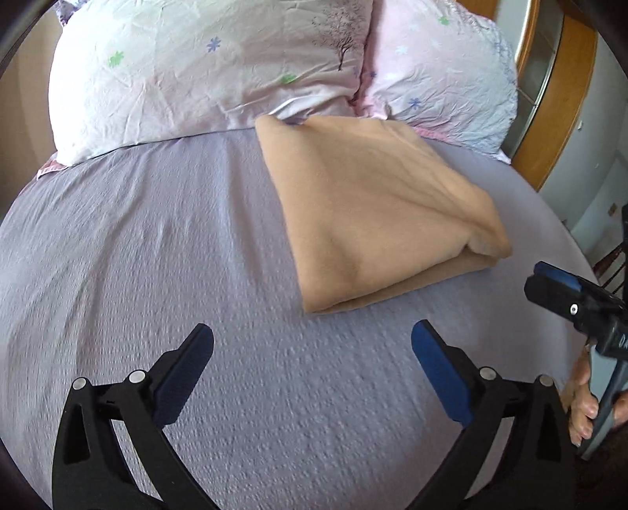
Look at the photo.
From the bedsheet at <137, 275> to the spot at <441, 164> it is 30 centimeters.
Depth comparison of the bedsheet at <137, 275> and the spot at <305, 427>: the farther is the bedsheet at <137, 275>.
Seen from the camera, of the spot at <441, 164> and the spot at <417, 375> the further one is the spot at <441, 164>.
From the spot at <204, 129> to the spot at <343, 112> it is 21 centimeters.
